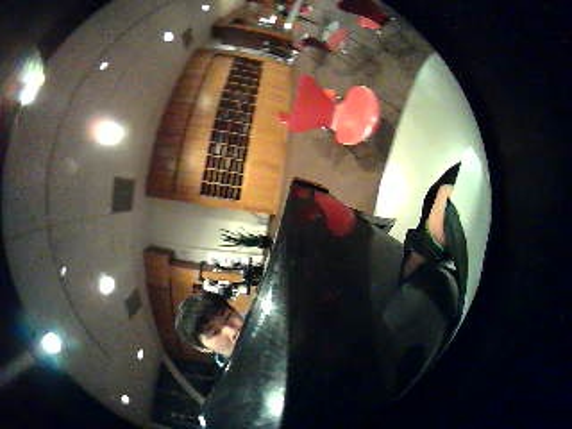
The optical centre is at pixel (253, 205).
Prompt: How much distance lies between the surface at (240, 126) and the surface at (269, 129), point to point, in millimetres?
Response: 662 mm.

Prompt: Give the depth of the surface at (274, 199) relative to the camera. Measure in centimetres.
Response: 304.0 cm.

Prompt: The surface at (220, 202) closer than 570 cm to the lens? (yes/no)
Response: Yes.

